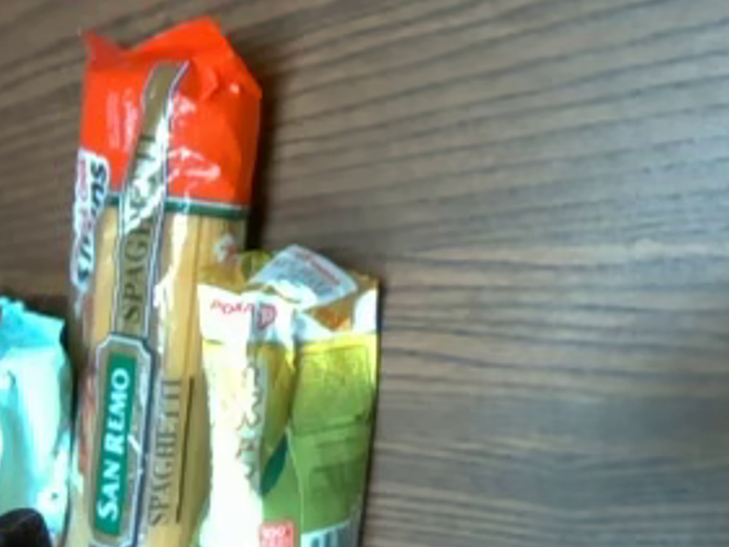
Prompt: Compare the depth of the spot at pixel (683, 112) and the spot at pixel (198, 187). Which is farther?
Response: the spot at pixel (198, 187)

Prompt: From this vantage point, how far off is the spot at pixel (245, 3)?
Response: about 34.2 centimeters

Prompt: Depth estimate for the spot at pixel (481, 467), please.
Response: about 30.4 centimeters

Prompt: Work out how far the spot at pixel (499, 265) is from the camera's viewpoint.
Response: about 29.9 centimeters

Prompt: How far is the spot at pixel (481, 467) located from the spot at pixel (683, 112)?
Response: about 14.4 centimeters

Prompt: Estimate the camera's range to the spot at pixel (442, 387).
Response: about 30.9 centimeters

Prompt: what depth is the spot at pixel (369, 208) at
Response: about 32.0 centimeters

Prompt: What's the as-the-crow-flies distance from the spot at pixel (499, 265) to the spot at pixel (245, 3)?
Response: about 14.9 centimeters

